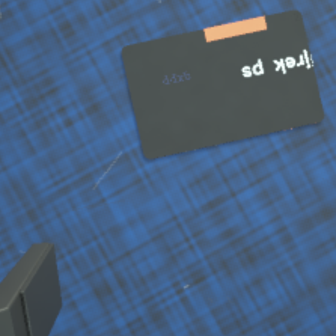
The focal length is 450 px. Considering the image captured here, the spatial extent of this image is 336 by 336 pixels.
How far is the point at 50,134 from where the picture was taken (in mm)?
212

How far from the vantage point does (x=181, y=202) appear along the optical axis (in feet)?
0.679

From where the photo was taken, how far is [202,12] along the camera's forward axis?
21.2cm

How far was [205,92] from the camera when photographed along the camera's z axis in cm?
20.9

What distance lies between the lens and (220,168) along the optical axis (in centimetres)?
20.7

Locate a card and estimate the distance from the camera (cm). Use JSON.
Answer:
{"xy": [222, 83], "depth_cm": 20.9}

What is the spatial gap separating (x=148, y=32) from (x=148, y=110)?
0.037 m

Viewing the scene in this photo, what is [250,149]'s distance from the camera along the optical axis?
207mm

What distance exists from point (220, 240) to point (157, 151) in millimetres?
50

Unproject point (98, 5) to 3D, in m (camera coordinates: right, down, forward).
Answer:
(-0.032, -0.075, 0.215)

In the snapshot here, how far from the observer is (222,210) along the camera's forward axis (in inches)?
8.11

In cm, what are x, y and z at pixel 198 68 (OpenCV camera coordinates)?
(1.4, -4.6, 21.0)

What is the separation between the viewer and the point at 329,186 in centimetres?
20.4
